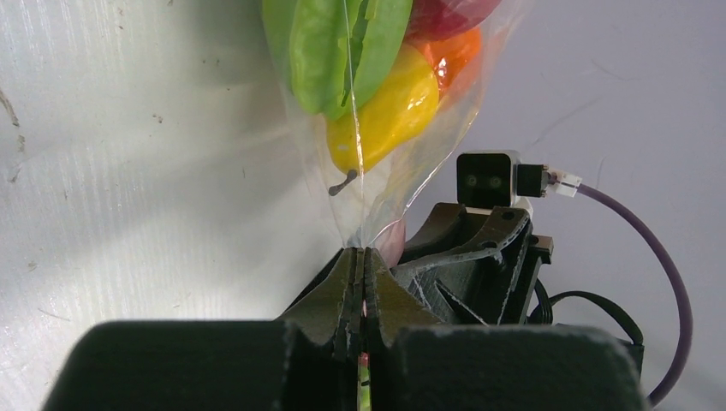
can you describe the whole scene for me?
a clear plastic bag holding green, yellow, orange and dark red produce-like items is at the top, with its end between the jaws of a black gripper. another black mechanical part with a purple cable plugged in sits to the right. the background is a pale, scuffed surface with dark specks on the left and a plain grayish area on the right.
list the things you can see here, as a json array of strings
["clear plastic bag", "green pea pod", "yellow pear-shaped item", "orange item", "dark red item", "black gripper", "purple cable with white connector", "pale scuffed surface"]
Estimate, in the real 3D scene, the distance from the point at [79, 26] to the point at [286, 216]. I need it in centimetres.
20.4 cm
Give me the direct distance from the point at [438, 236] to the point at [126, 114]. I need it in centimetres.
17.0 cm
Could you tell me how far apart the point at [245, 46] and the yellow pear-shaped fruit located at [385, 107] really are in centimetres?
9.4 cm
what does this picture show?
a black gripper pinching the end of a clear plastic bag with colorful fruit and veggie shaped items in it.
